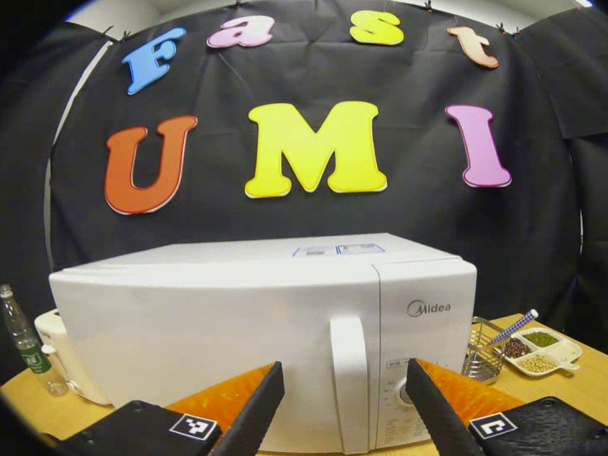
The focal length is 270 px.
depth reading for the point at column 296, row 200 ... 23.0 in
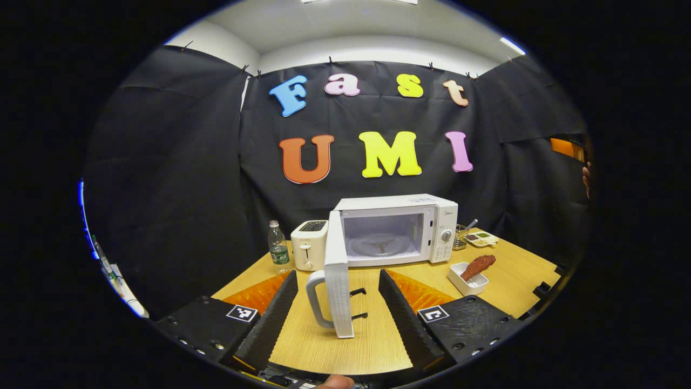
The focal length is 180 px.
depth reading for the point at column 270, row 162 ... 35.1 in
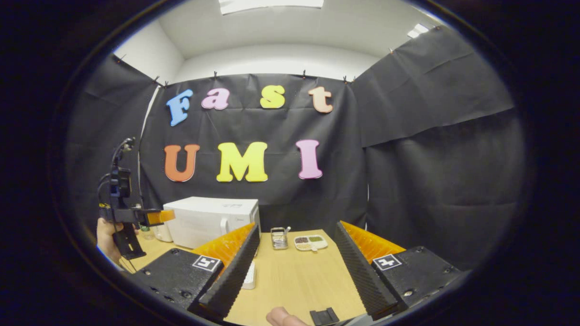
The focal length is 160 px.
depth reading for the point at column 399, row 175 ... 28.5 in
